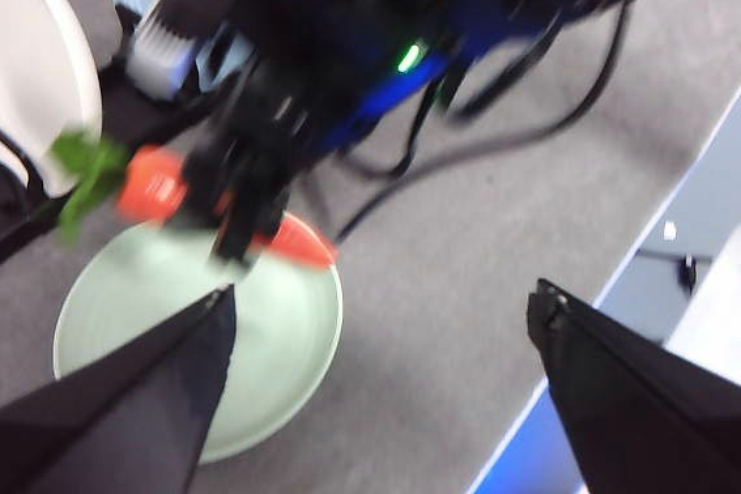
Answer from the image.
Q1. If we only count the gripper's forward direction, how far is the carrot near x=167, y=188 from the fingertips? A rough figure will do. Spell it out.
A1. one hundred sixty-three millimetres

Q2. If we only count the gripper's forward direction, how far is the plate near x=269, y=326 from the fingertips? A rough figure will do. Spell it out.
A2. two hundred sixty-six millimetres

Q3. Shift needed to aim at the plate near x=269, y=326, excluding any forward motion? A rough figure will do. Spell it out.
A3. left by eighty-six millimetres / down by one hundred eighty-seven millimetres

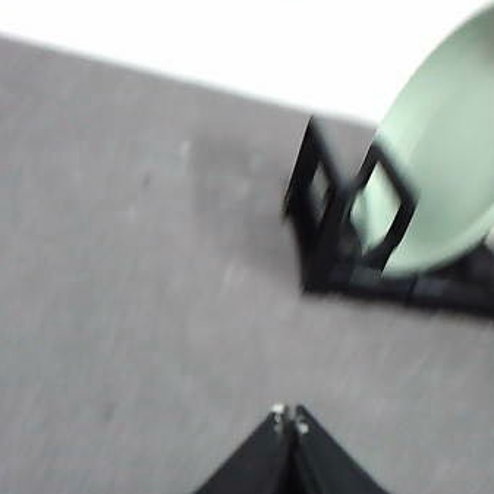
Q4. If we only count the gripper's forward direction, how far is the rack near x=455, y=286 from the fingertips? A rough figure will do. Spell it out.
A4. three hundred seventeen millimetres

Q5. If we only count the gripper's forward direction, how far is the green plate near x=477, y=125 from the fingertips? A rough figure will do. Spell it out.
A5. three hundred sixty-eight millimetres

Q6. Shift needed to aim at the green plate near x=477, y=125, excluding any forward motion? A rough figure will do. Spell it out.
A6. right by one hundred thirty-two millimetres / up by nineteen millimetres

